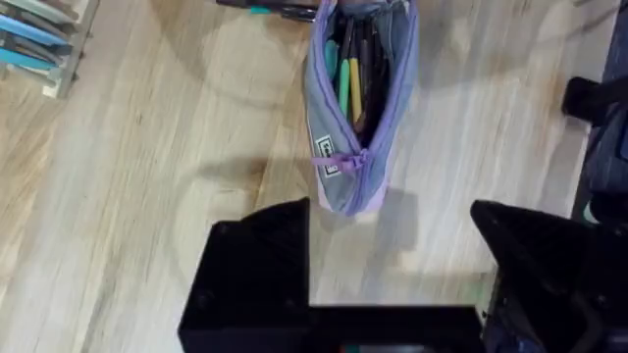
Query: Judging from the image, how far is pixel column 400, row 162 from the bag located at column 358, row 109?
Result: 8.3 centimeters
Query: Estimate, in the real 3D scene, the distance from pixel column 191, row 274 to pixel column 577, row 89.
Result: 49.1 centimeters
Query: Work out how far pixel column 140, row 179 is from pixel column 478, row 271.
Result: 39.3 centimeters
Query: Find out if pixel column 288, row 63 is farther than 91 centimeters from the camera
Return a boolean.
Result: False
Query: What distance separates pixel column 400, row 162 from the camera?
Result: 40.9 centimeters
